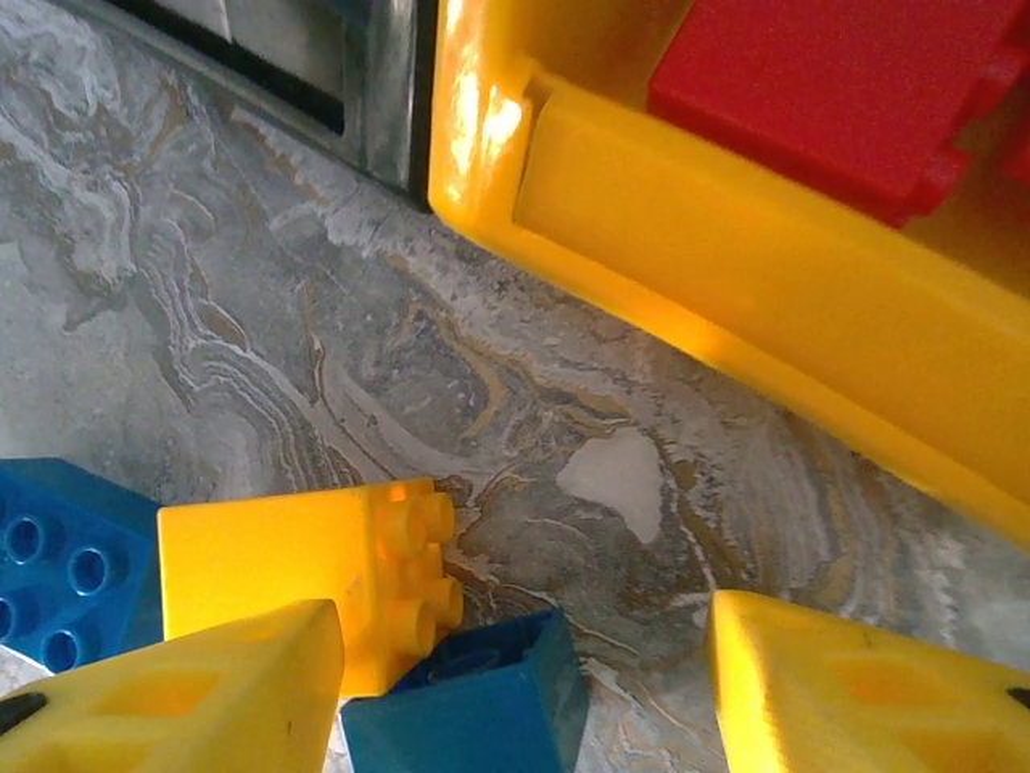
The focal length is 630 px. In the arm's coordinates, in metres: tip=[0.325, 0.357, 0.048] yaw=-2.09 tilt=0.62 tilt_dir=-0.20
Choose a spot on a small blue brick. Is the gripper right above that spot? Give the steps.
Small blue brick: at (469, 709)
Where the gripper would land: (552, 594)
Offset right in the image ≈ -0.007 m
Offset up in the image ≈ -0.011 m
Image right, in the arm's axes = (cos(yaw), sin(yaw)) = (cos(-2.09), sin(-2.09)) = (-0.496, -0.868)
Image up, in the arm's axes = (-sin(yaw), cos(yaw)) = (0.868, -0.496)
Move = offset right * image right + offset up * image up = -0.007 * (-0.496, -0.868) + (-0.011) * (0.868, -0.496) = (-0.006, 0.012) m
New position = tip + move = (0.325, 0.357) + (-0.006, 0.012) = (0.319, 0.369) m
Distance to move = sqrt((-0.006)^2 + 0.012^2) = 0.013 m
Lined up (within 0.02 m)? 0.013 < 0.02, so yes
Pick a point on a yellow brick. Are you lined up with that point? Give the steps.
Yellow brick: at (298, 564)
Where the gripper would land: (552, 594)
Offset right in the image ≈ -0.035 m
Offset up in the image ≈ 0.009 m
Image right, in the arm's axes = (cos(yaw), sin(yaw)) = (cos(-2.09), sin(-2.09)) = (-0.496, -0.868)
Image up, in the arm's axes = (-sin(yaw), cos(yaw)) = (0.868, -0.496)
Move = offset right * image right + offset up * image up = -0.035 * (-0.496, -0.868) + 0.009 * (0.868, -0.496) = (0.025, 0.026) m
New position = tip + move = (0.325, 0.357) + (0.025, 0.026) = (0.350, 0.383) m
Distance to move = sqrt(0.025^2 + 0.026^2) = 0.036 m
Lined up (within 0.02 m)? 0.036 >= 0.02, so no
